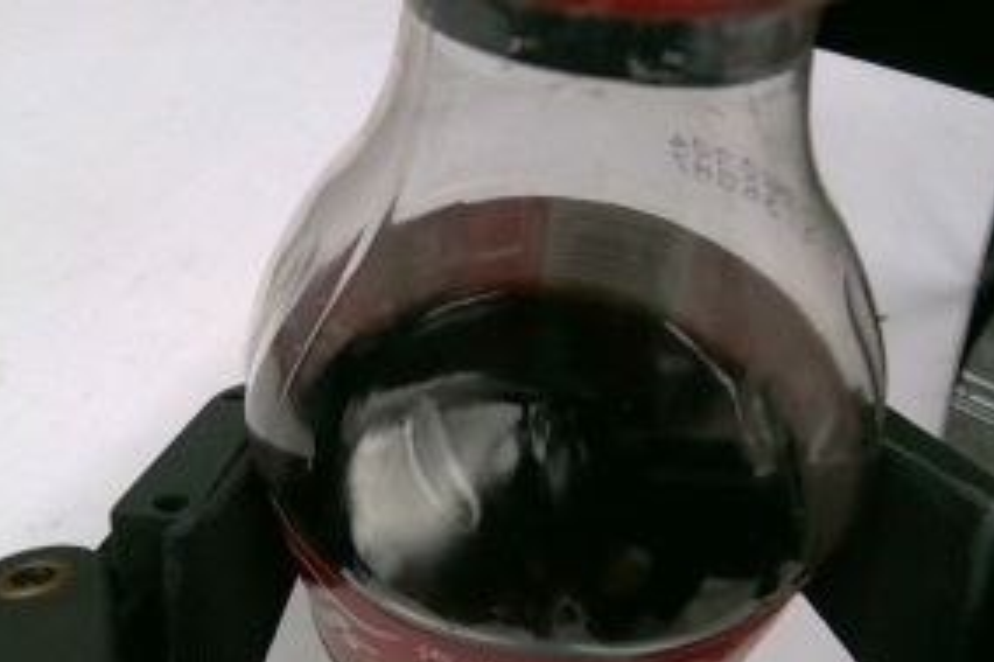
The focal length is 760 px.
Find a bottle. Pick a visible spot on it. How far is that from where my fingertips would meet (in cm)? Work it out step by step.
Where the fingertips would meet: at (548, 471), depth ≈ 11.4 cm
Bottle: at (568, 376), depth ≈ 6.6 cm
Ahead = object depth - fingertip depth = 6.6 - 11.4 = -4.8 cm
Right of the fingertips ≈ -0.2 cm
Down from the fingertips ≈ -1.1 cm
Distance = sqrt(ahead^2 + right^2 + down^2) = sqrt((-4.8)^2 + (-0.2)^2 + (-1.1)^2) = 4.9 cm
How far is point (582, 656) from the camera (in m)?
0.070
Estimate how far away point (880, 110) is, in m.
0.377
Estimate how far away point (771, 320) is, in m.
0.068
